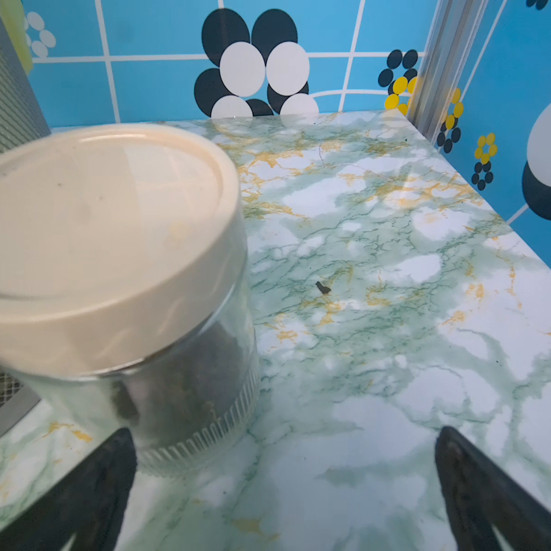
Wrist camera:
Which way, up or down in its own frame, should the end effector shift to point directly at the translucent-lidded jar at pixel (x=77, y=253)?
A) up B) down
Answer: A
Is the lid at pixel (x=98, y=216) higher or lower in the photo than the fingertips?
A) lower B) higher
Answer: B
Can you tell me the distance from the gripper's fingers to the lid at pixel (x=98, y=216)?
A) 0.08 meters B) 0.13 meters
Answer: A
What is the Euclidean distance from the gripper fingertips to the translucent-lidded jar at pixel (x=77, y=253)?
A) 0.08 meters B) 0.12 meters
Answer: A
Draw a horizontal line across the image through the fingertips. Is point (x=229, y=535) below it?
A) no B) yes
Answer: B
